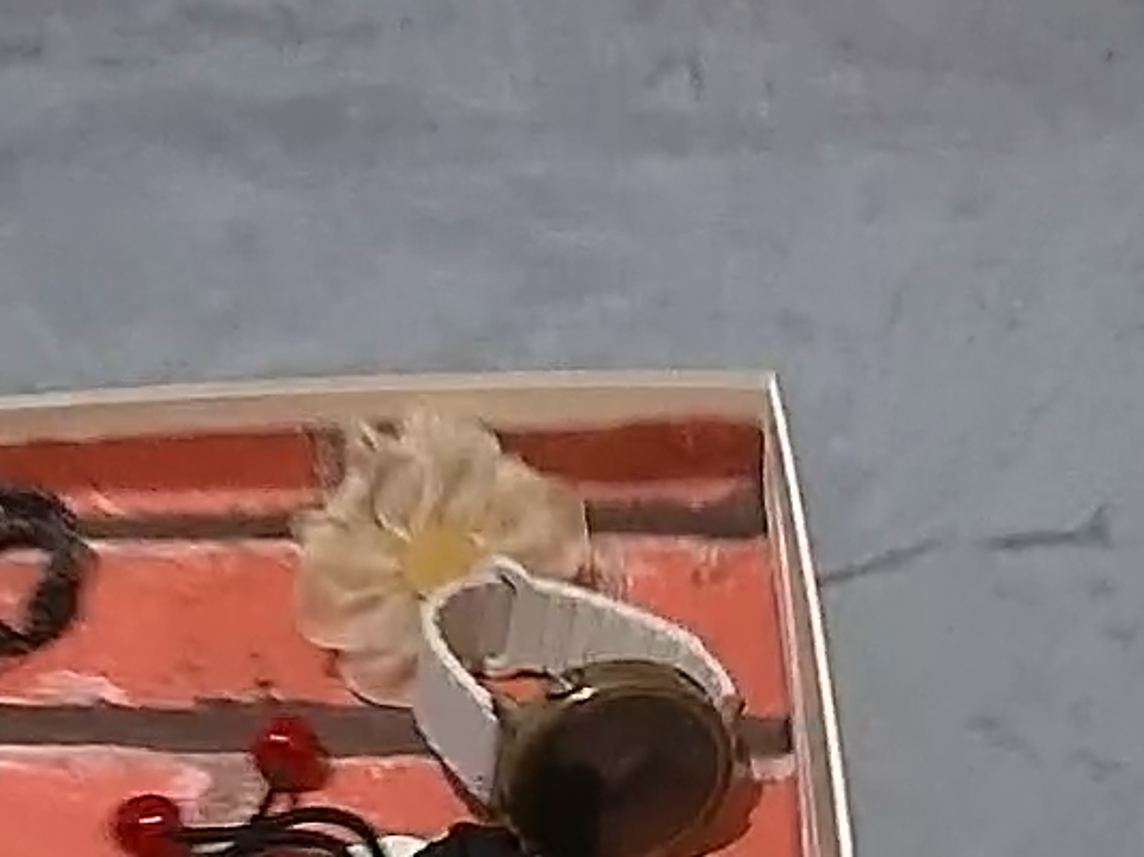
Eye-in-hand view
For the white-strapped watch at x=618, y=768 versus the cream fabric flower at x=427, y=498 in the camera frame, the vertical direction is down.
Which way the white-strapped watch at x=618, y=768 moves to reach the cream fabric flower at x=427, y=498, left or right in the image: left.
